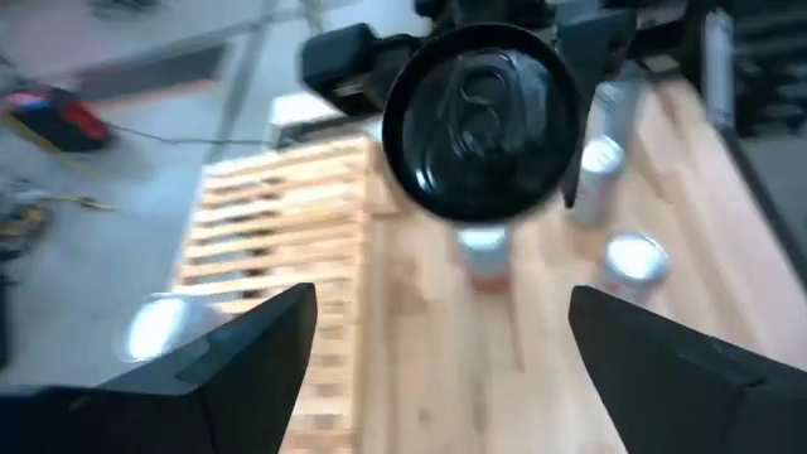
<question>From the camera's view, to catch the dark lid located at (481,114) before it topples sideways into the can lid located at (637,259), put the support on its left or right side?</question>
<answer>right</answer>
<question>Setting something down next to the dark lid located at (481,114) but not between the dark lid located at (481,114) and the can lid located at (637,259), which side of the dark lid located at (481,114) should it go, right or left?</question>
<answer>left</answer>
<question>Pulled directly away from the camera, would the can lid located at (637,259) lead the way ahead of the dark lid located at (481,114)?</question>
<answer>yes</answer>
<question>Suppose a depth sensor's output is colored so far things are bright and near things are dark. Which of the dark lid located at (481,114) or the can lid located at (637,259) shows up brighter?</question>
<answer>the can lid</answer>
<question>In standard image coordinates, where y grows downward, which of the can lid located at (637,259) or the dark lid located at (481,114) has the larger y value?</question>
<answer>the can lid</answer>
